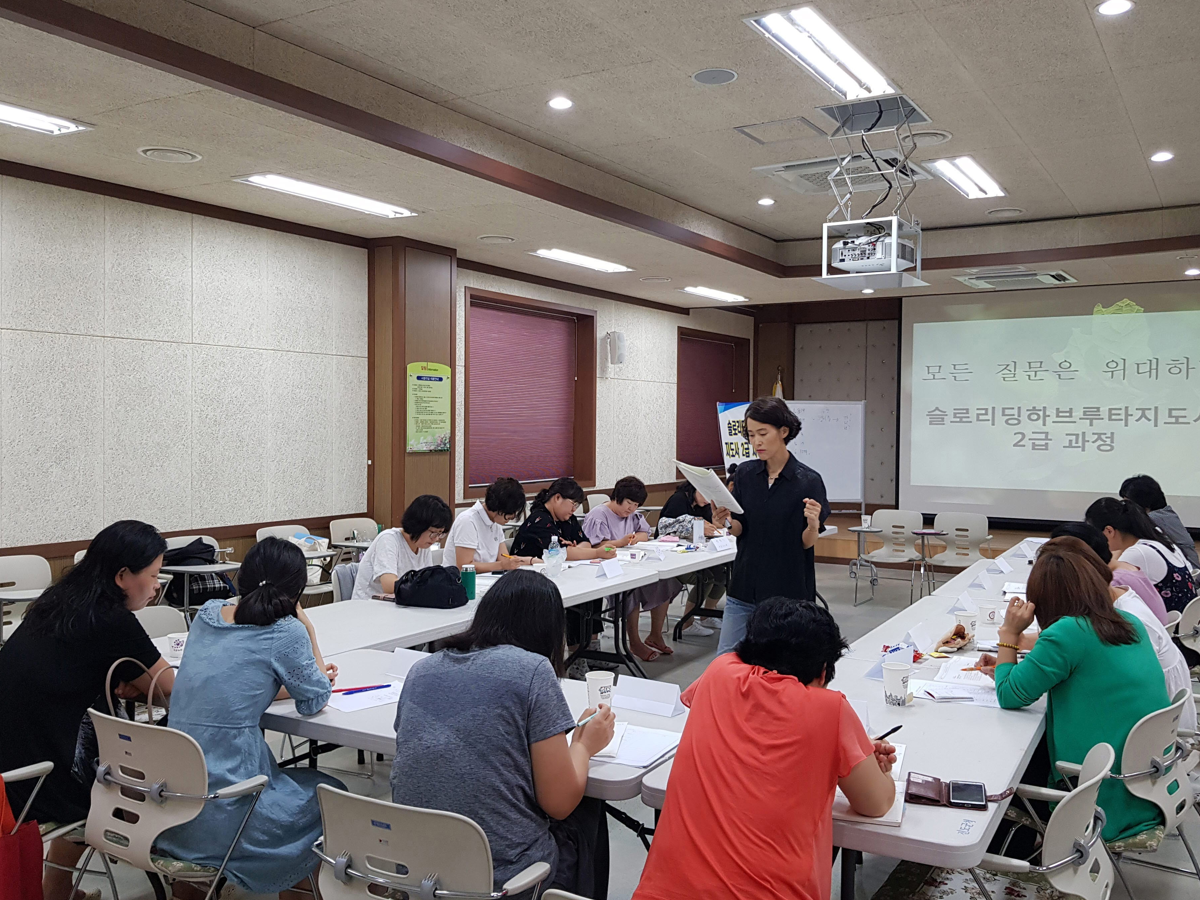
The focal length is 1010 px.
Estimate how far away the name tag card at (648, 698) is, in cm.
300.1
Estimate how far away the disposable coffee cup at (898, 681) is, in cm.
307.0
